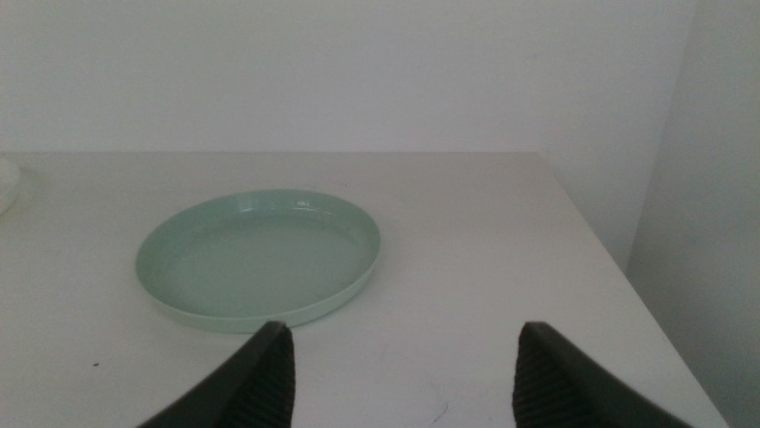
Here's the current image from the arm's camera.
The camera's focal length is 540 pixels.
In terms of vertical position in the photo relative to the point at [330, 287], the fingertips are further down.
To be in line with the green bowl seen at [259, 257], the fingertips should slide 11 centimetres to the left.
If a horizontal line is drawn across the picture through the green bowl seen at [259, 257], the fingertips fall below it.
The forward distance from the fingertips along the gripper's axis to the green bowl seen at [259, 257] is 30 centimetres.
